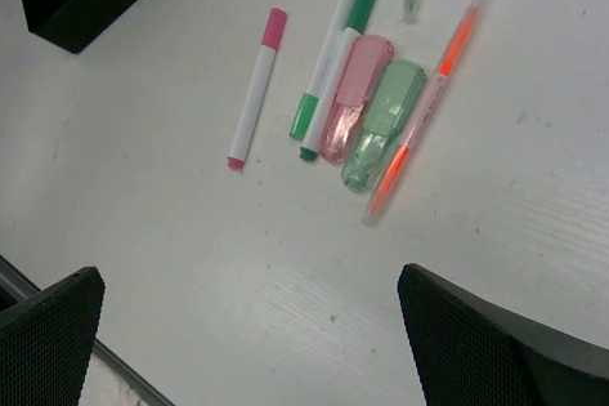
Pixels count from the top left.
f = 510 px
Question: In this wrist-camera shot, is the orange pen near (434, 89) to the right or the left of the pink marker near (237, 155)?
Answer: right

Question: Vertically in the image, from the pink marker near (237, 155) to the orange pen near (434, 89): up or down?
Answer: up

Question: Would the fingertips end up beyond the pink marker near (237, 155) if the gripper moved forward exactly 8.9 centimetres? Answer yes or no.
Answer: no

